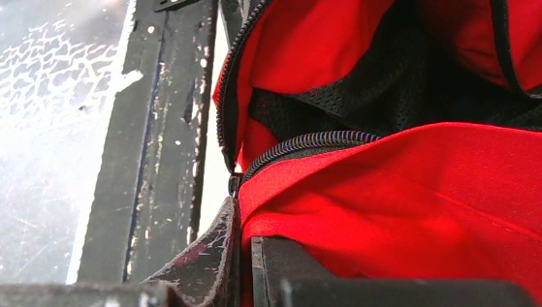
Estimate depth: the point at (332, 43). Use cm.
approx. 15.0 centimetres
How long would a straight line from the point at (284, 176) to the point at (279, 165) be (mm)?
approx. 7 millimetres
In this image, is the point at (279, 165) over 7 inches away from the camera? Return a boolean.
false
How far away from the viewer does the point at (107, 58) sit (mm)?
approx. 510 millimetres
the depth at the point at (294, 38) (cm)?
approx. 14.9 centimetres
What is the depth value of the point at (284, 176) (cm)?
approx. 12.2 centimetres
